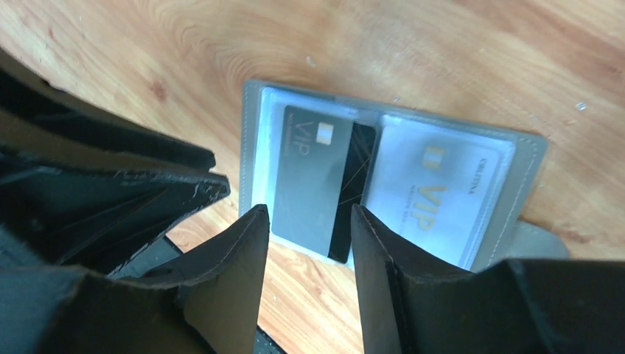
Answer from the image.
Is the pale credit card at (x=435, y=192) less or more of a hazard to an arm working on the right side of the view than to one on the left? more
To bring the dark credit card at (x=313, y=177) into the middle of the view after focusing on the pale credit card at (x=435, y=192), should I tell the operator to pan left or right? left
